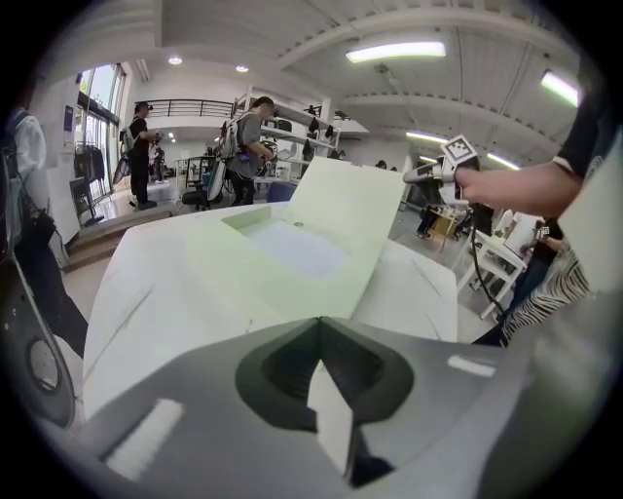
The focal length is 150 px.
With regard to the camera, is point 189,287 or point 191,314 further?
point 189,287

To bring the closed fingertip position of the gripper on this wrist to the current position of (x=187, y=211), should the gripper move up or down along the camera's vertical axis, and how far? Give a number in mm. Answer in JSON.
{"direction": "up", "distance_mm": 662}

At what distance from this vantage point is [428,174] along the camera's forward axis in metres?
0.28

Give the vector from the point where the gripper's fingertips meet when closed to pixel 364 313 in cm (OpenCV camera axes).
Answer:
(6.4, 4.0, 8.8)

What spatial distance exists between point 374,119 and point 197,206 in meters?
5.16

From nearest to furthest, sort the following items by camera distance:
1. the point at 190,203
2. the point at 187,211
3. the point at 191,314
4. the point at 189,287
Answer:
the point at 191,314
the point at 189,287
the point at 190,203
the point at 187,211

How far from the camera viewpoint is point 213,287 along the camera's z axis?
18.7 cm

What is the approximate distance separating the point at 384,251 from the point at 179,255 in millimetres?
479

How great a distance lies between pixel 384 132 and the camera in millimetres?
4062

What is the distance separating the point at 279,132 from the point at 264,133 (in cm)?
28.9

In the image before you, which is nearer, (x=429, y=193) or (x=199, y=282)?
(x=199, y=282)

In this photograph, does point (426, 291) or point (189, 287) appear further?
point (426, 291)

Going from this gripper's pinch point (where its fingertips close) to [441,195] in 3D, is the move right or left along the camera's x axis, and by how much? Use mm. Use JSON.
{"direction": "right", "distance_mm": 301}

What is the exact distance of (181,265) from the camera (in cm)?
21.0

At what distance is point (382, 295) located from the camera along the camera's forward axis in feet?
0.77

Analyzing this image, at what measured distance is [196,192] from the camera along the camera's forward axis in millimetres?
1612

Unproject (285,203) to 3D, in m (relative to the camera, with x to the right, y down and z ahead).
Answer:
(-0.129, -0.203, 0.633)

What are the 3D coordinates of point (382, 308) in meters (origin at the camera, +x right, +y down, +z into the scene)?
(0.105, 0.094, 0.209)

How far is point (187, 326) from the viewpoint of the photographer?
12.9cm

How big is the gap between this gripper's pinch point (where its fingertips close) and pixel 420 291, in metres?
0.25

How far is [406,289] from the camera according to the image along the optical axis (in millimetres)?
253

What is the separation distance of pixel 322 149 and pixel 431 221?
3.02 metres

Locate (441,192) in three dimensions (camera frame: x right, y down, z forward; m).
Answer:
(0.307, -0.136, 0.279)

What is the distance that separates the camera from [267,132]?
1.86m

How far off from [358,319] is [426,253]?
3.02 meters

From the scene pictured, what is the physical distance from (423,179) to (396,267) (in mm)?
234

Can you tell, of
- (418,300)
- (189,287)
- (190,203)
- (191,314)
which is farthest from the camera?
(190,203)
